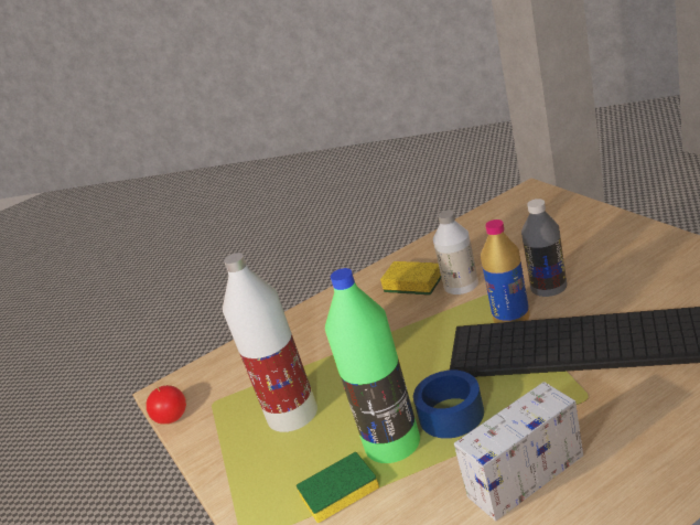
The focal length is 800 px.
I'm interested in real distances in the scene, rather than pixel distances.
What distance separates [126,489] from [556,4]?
2.07m

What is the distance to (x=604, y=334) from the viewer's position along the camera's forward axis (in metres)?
1.30

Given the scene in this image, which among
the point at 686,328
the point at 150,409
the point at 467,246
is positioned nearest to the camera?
the point at 686,328

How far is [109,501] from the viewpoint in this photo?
2.59 m

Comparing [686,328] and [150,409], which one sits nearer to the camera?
[686,328]

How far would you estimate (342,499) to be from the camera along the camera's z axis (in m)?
1.14

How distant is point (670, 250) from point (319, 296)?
690 mm

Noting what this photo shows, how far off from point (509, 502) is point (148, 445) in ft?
6.49

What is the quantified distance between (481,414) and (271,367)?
13.02 inches

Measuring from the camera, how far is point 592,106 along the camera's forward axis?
2724 millimetres

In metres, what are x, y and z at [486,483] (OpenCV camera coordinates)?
(0.175, 0.283, 1.024)

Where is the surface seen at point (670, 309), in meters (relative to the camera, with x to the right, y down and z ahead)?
(0.529, 0.077, 1.315)

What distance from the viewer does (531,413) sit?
106.7 centimetres

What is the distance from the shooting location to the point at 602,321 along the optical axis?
132.9 cm

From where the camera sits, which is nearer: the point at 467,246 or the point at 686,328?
the point at 686,328

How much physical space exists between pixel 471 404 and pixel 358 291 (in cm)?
26.1

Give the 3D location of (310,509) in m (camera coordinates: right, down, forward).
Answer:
(-0.056, 0.349, 1.137)

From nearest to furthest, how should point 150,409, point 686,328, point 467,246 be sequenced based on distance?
point 686,328
point 150,409
point 467,246

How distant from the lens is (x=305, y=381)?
51.63 inches

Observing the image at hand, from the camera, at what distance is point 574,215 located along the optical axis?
1.68 meters

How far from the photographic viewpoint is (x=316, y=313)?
1.61 metres

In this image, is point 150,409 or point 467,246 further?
point 467,246

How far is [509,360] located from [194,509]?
1.50m
